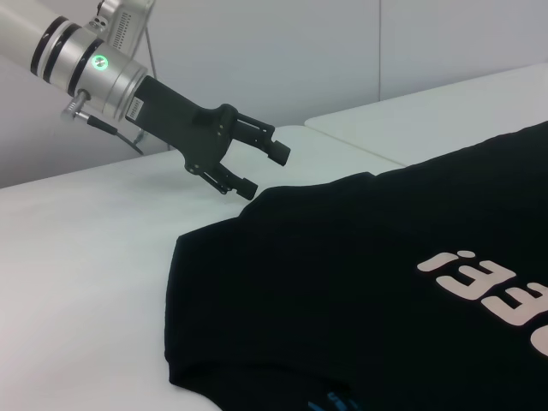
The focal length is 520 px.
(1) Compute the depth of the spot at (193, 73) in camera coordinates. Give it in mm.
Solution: 790mm.
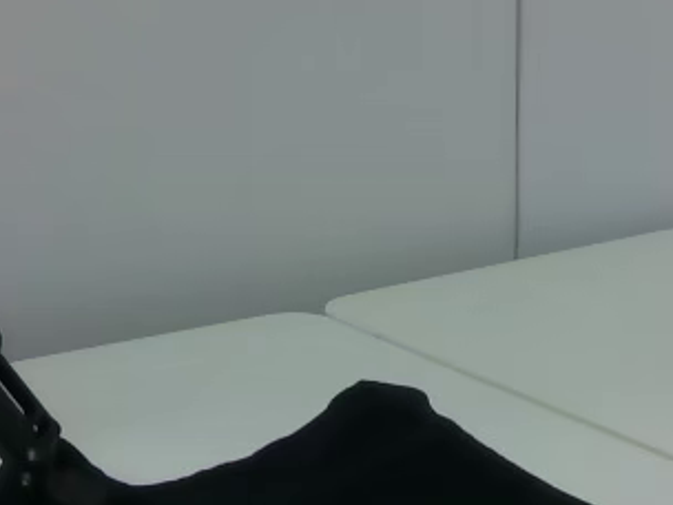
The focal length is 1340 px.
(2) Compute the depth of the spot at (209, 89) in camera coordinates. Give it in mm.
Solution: 826mm.
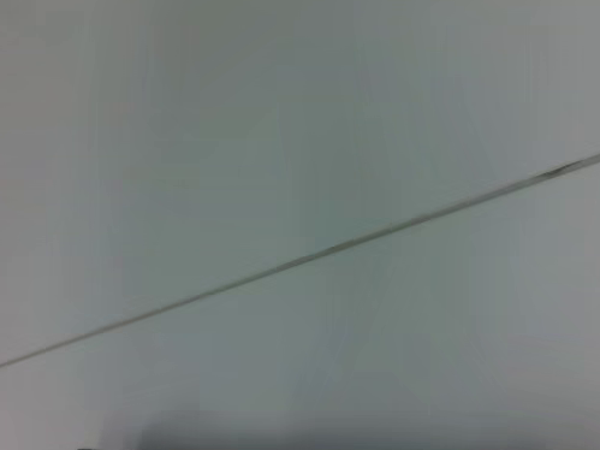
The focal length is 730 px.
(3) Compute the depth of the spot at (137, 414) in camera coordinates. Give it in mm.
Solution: 404mm.
